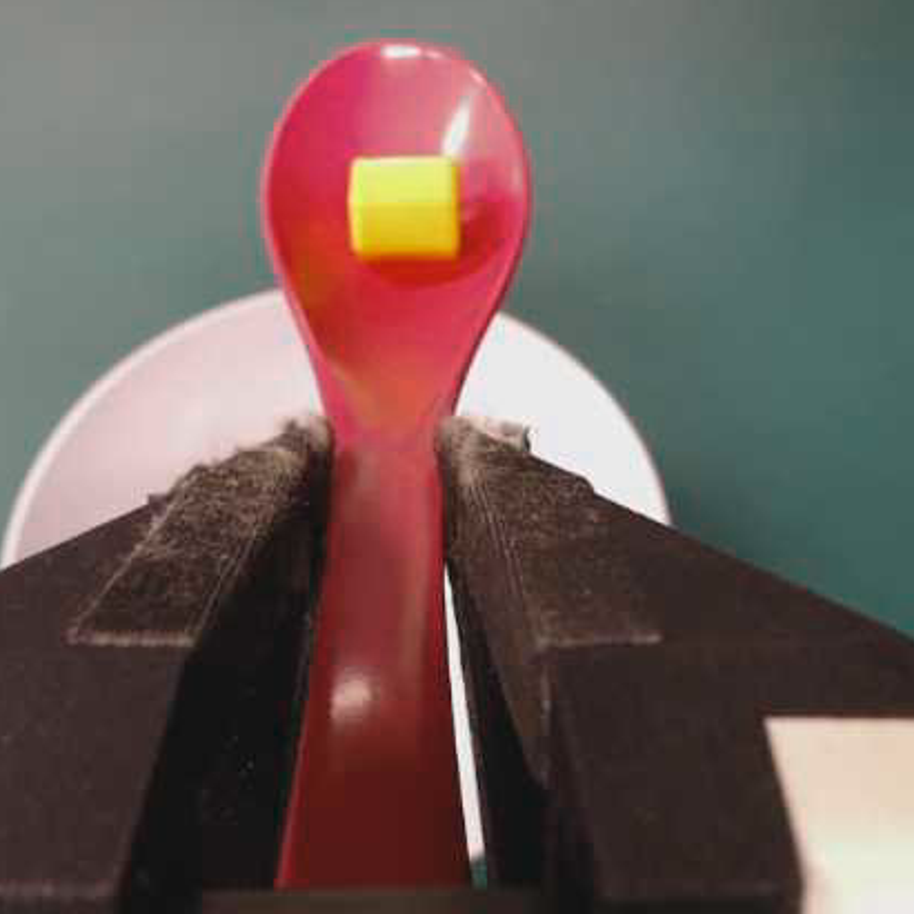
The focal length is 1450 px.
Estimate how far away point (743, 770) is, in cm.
7.8
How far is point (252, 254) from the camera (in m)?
0.469
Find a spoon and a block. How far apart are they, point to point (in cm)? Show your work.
Spoon: at (390, 270), depth ≈ 17.6 cm
Block: at (408, 207), depth ≈ 17.7 cm
Difference across the image ≈ 0.8 cm
Depth difference = 17.7 - 17.6 = 0.1 cm
Distance = sqrt(difference across the image^2 + depth difference^2) = sqrt(0.8^2 + 0.1^2) = 0.8 cm
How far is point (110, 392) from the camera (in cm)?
36.2
